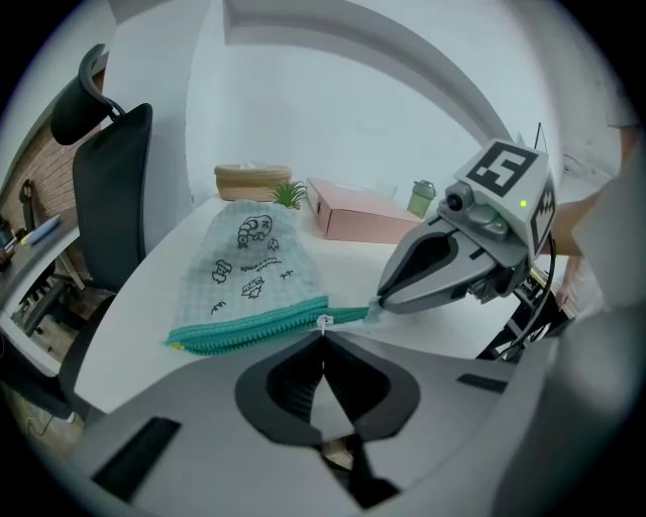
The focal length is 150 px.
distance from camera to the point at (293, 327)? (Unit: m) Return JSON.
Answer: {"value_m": 0.12}
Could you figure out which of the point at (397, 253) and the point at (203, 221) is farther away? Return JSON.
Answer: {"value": "point at (203, 221)"}
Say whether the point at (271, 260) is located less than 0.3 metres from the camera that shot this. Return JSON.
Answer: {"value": true}
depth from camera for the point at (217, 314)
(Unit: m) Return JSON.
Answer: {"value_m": 0.11}
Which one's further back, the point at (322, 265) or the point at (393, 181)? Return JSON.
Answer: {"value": "point at (393, 181)"}
